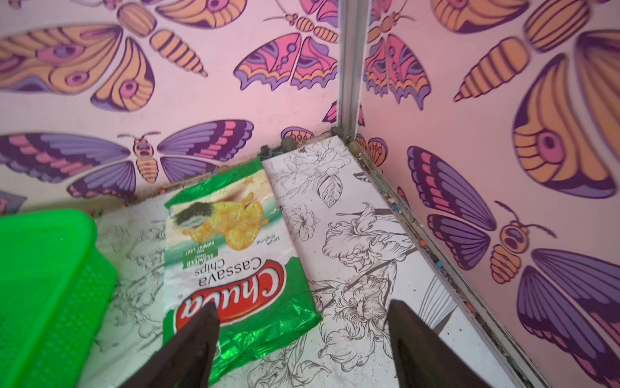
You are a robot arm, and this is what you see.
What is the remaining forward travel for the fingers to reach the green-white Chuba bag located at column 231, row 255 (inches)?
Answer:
7.3in.
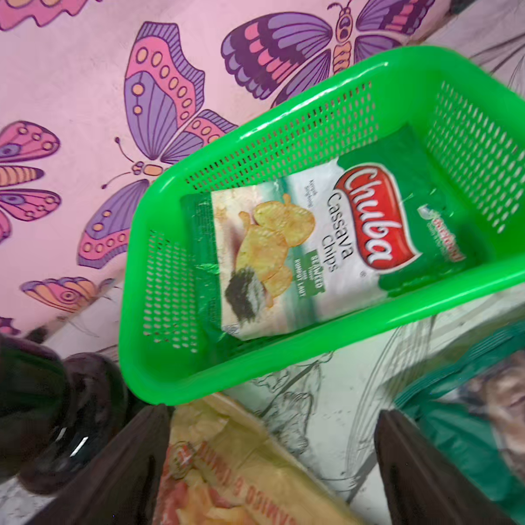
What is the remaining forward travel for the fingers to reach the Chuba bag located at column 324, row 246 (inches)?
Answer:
8.4in.
